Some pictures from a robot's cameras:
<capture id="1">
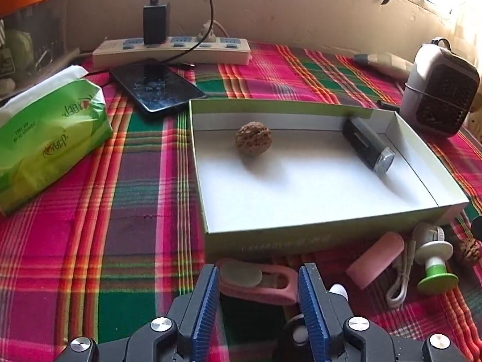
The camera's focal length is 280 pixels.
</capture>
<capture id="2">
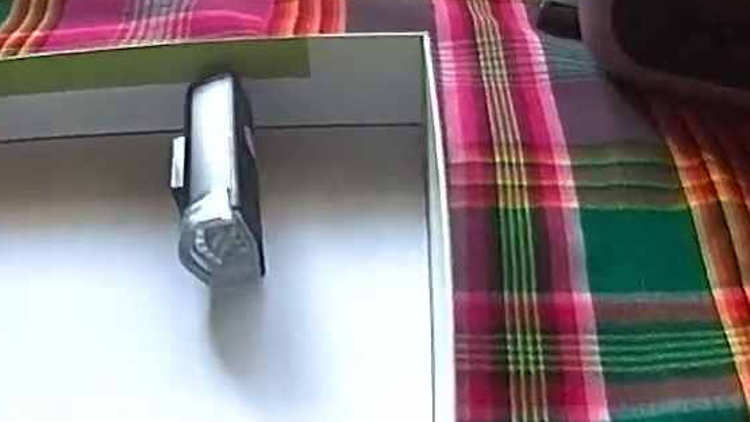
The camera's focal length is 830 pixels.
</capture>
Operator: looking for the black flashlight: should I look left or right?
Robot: Left.
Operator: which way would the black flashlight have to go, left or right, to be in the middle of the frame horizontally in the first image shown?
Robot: Left.
